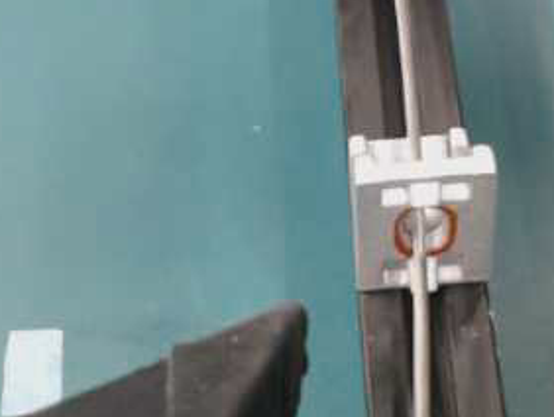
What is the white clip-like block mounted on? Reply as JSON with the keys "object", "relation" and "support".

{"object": "white block", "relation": "on", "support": "dark rail"}

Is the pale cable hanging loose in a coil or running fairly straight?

Running fairly straight

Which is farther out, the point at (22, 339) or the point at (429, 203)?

The point at (22, 339).

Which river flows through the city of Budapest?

The Danube

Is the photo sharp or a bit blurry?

A bit blurry

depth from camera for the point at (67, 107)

270 millimeters.

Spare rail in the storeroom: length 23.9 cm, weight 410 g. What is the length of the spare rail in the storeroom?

23.9 cm

